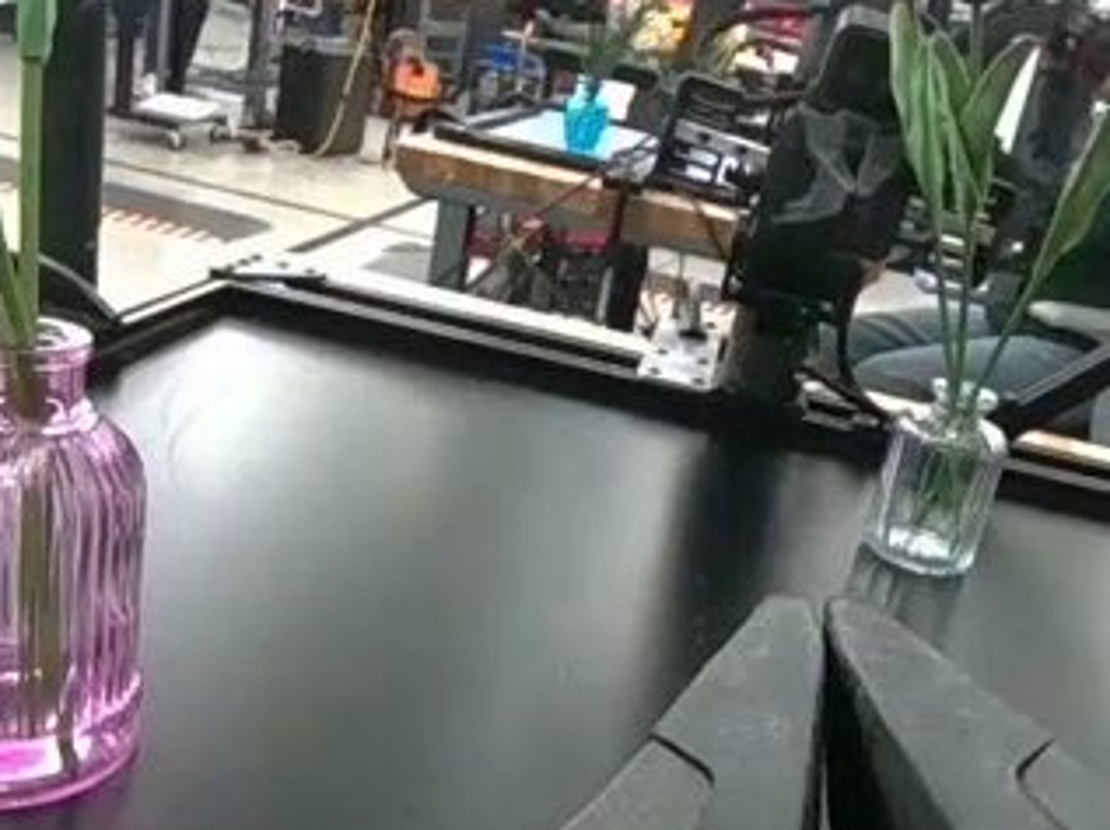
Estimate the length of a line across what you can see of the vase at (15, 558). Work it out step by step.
True size ≈ 12.5 cm
Edge pixels: (12, 808), (19, 352)
Size in the image = √((19 - 12)² + (808 - 352)²) = 456 px
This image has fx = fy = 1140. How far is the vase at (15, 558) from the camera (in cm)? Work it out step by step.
Depth = focal length · true size / size in the image = 1140 · 12.5 / 456 = 31.2 cm
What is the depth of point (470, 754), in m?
0.378
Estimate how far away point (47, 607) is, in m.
0.296
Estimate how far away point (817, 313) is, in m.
0.745
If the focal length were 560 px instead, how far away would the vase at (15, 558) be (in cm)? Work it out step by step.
Depth = focal length · true size / size in the image = 560 · 12.5 / 456 = 15.4 cm
